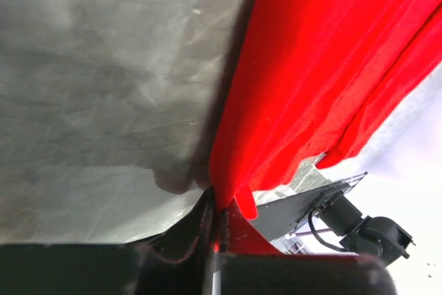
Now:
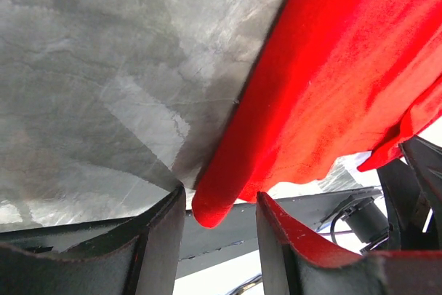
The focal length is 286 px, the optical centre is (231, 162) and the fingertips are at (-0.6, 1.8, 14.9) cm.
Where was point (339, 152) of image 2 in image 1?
[302, 156]
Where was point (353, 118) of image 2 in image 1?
[312, 122]
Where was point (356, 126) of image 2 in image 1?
[317, 130]
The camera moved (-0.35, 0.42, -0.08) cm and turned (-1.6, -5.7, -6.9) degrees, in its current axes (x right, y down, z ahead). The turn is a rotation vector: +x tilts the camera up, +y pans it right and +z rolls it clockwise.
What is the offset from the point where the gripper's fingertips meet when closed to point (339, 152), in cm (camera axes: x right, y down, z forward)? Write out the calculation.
Match in image 1: (302, 156)
Lens distortion: small
Without the rotation = (302, 156) rotated by (1.6, 5.7, 6.9) degrees = (334, 158)
Shift in y = 158 - 152 = 6 px, too small to triangulate
Estimated depth ≈ 19.7 cm
Right of the camera = (x - centre x) × depth / focal length = (339 - 231) × 19.7 / 286 = 7.4 cm
Down from the camera = (y - centre y) × depth / focal length = (152 - 162) × 19.7 / 286 = -0.7 cm
Offset = (right, down, depth) - fingertips = (7.4, -0.7, 19.7) - (-0.6, 1.8, 14.9) = (8.0, -2.5, 4.8) cm
Between the fingers? no
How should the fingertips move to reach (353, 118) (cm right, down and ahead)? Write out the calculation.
Match in image 1: (312, 122)
Lens distortion: small
Without the rotation = (312, 122) rotated by (1.6, 5.7, 6.9) degrees = (349, 124)
Shift in y = 124 - 118 = 6 px, too small to triangulate
Estimated depth ≈ 17.3 cm
Right of the camera = (x - centre x) × depth / focal length = (353 - 231) × 17.3 / 286 = 7.4 cm
Down from the camera = (y - centre y) × depth / focal length = (118 - 162) × 17.3 / 286 = -2.7 cm
Offset = (right, down, depth) - fingertips = (7.4, -2.7, 17.3) - (-0.6, 1.8, 14.9) = (8.0, -4.5, 2.4) cm
Between the fingers? no
